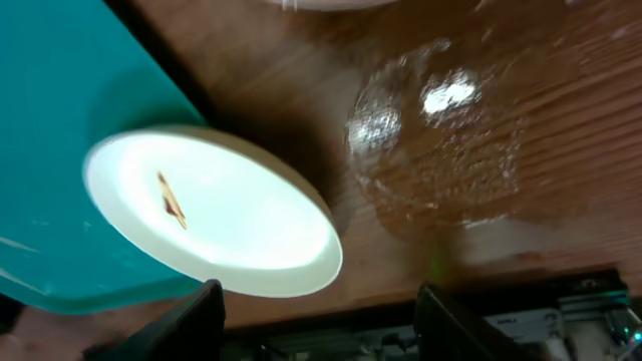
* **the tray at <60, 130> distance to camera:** 0.225 metres
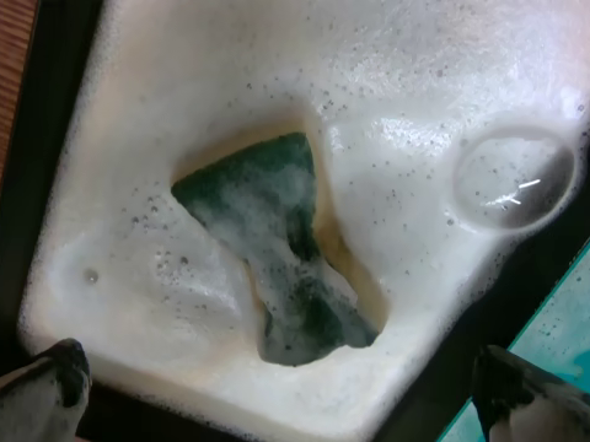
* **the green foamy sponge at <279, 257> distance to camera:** 0.149 metres
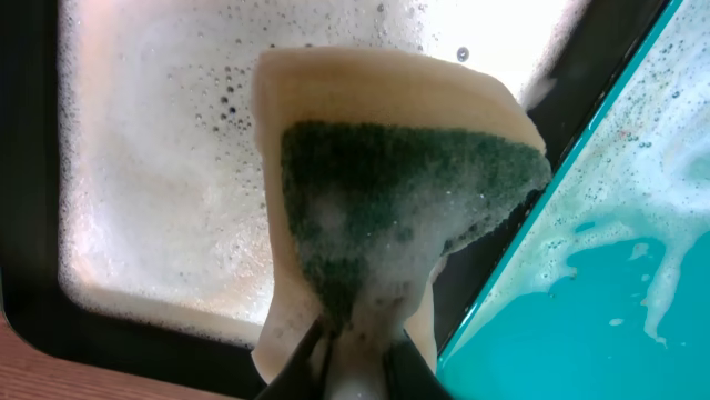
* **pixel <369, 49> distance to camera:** 0.137 metres
